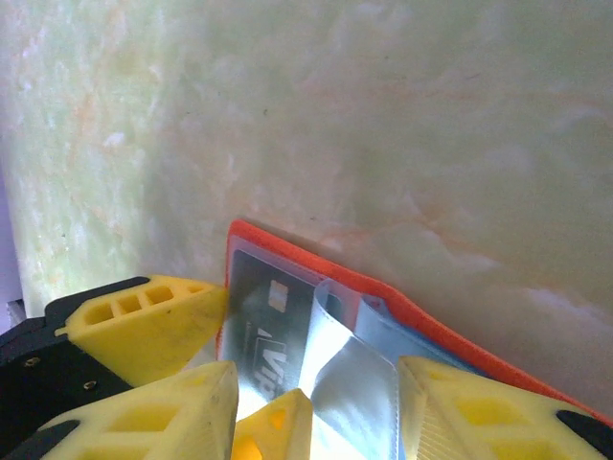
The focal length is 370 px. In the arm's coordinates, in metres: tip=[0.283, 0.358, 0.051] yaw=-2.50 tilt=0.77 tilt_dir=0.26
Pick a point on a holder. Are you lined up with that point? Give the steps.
Holder: pixel (287, 244)
Going straight down, the gripper lands at: (384, 332)
Error right in the picture: about -0.043 m
Error up in the picture: about 0.022 m
Picture right, in the arm's axes = (cos(yaw), sin(yaw)) = (cos(-2.50), sin(-2.50)) = (-0.801, -0.598)
Picture up, in the arm's axes = (-sin(yaw), cos(yaw)) = (0.598, -0.801)
Move = error right * picture right + error up * picture up = -0.043 * (-0.801, -0.598) + 0.022 * (0.598, -0.801) = (0.048, 0.008) m
Goal = tip + move = (0.283, 0.358) + (0.048, 0.008) = (0.331, 0.366) m
Distance to move = sqrt(0.048^2 + 0.008^2) = 0.049 m
Lined up (within 0.02 m)? 0.049 >= 0.02, so no
